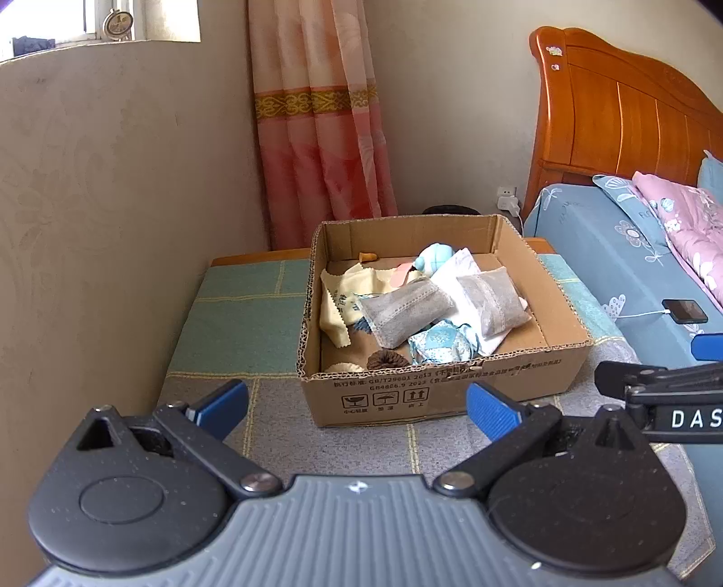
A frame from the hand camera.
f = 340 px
Between the surface at (600, 242) and the surface at (539, 88), the one that comes first in depth is the surface at (600, 242).
The depth of the surface at (561, 326) is 29.1 centimetres.
Of the two, the surface at (302, 552) and the surface at (577, 181), the farther is the surface at (577, 181).
Judging by eye, the surface at (291, 67) is 62.4 centimetres from the camera.
Seen from the camera, the surface at (318, 325) lies at a depth of 32.6 centimetres.
